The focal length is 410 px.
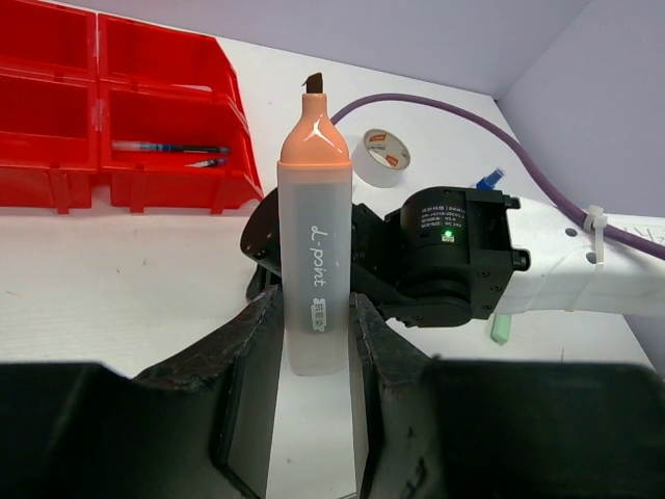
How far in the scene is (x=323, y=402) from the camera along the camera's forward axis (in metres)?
0.439

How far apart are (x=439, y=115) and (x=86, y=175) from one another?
0.681 metres

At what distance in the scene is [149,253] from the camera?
1.448 feet

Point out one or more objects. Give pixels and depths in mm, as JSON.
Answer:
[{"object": "uncapped orange-tipped marker", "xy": [314, 250], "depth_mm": 132}]

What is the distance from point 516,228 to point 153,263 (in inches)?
14.19

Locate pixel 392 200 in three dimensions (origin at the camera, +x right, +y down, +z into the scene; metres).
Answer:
(0.095, -0.084, 0.650)

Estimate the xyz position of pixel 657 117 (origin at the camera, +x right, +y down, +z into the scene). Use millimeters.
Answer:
(592, -247, 736)

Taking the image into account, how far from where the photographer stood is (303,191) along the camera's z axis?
125 mm

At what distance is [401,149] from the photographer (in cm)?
66.6

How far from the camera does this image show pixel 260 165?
22.45 inches

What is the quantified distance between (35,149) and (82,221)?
101 mm

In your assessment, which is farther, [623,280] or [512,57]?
[512,57]

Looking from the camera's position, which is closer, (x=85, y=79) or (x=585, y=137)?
(x=85, y=79)

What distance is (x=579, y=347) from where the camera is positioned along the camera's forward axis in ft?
2.161

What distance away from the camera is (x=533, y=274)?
0.233 meters

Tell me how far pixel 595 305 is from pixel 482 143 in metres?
0.678

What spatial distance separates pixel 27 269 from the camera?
38.3cm

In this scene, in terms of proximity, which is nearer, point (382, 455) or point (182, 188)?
point (382, 455)
